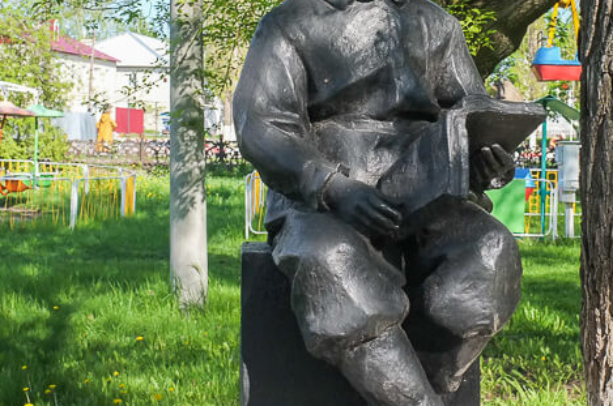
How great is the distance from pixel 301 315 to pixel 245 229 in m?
11.1

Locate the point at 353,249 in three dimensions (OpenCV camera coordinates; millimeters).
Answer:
(102, 101, 2273)

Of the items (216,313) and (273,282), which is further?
(216,313)

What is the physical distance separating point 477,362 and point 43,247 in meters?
9.95

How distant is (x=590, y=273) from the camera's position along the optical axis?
367 cm

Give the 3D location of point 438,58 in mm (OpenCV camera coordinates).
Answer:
(331, -363, 2603)

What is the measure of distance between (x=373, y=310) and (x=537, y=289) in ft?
24.1

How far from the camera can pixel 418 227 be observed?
2.41m

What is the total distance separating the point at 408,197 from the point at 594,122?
1.45m

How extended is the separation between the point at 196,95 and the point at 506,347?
9.36ft

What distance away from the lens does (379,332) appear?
2278 mm

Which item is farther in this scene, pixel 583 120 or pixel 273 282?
pixel 583 120

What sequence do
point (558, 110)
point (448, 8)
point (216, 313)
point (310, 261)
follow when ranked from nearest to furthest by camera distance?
point (310, 261) < point (448, 8) < point (216, 313) < point (558, 110)

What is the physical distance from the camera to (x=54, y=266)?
9.35m

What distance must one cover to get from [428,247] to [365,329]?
29 cm

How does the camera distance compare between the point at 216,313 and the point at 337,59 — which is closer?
the point at 337,59

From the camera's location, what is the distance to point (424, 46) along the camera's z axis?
8.44 feet

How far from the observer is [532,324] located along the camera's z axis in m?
7.61

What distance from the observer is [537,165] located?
21225 mm

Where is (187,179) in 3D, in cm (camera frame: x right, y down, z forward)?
(-91, -18, 805)

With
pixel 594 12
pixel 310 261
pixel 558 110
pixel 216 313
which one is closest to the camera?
pixel 310 261

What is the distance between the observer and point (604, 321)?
360 cm

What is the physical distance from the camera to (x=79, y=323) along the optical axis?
284 inches
